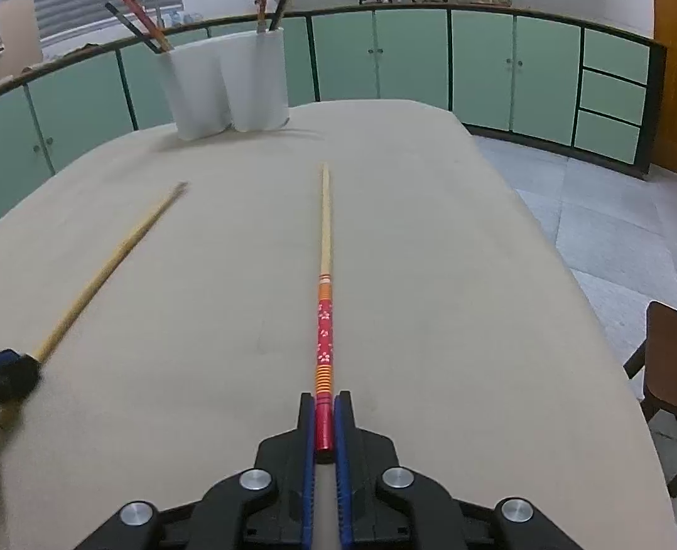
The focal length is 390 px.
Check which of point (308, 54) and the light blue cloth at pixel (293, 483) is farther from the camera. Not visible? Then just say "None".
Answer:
None
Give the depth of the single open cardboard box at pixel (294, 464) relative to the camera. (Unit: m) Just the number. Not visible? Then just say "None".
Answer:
None
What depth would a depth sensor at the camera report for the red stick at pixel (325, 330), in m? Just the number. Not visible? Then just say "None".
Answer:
0.157
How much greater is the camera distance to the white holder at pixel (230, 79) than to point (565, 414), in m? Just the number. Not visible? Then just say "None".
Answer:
0.277
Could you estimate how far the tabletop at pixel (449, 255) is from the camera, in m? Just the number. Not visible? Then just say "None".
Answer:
0.200
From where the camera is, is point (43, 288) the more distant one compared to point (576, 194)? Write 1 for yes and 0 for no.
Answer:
0
